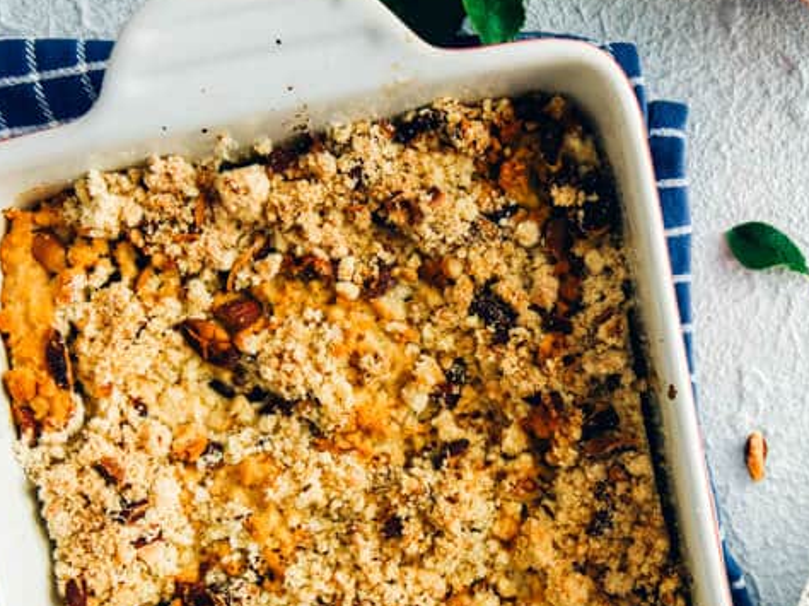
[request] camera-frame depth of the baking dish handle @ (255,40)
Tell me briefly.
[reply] Somewhere near 21.7 in.
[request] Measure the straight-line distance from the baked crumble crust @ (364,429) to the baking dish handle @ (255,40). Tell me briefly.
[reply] approx 4.3 in
